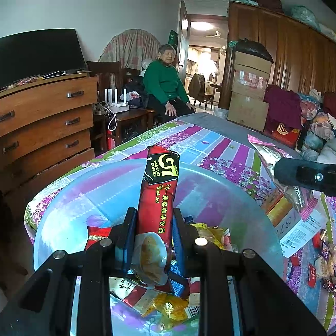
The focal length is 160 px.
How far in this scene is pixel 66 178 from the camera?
0.40 meters

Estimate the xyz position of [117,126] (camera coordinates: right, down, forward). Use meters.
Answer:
(-0.416, -0.350, 1.245)

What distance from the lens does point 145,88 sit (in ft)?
5.03

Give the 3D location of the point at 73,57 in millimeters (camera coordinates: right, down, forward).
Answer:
(-700, -856, 835)

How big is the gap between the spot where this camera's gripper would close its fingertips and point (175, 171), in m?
0.04

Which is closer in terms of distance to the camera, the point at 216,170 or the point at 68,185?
the point at 68,185

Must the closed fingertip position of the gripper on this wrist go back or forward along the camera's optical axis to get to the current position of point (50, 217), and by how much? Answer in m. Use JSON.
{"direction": "forward", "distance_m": 0.036}

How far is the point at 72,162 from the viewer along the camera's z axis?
1.01m

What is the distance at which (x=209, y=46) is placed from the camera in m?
3.65

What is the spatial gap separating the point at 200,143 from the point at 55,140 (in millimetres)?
846

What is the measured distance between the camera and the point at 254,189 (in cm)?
51.1

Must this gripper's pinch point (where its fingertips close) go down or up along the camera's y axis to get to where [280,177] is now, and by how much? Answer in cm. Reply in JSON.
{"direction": "up", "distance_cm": 3.2}

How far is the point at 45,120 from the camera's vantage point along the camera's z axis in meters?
0.66

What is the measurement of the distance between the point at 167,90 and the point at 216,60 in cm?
381.2

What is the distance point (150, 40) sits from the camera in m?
1.65

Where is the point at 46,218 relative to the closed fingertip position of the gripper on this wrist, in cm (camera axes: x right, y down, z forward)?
(-14.9, 2.9, 2.9)

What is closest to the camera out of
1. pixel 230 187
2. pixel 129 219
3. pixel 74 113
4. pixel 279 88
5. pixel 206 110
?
pixel 129 219

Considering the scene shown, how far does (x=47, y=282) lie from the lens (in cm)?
3.9

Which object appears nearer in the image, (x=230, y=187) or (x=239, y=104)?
(x=230, y=187)

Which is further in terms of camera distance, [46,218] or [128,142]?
[128,142]

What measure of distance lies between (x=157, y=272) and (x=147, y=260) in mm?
11

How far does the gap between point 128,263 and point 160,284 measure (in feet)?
0.11

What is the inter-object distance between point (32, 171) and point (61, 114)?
0.41 meters

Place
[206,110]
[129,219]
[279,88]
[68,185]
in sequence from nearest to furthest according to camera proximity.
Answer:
1. [129,219]
2. [68,185]
3. [279,88]
4. [206,110]

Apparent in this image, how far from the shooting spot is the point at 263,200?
1.523ft

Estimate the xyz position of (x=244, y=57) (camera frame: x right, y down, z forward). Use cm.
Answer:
(85.1, -118.4, 126.6)

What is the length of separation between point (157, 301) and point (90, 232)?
6.11 inches
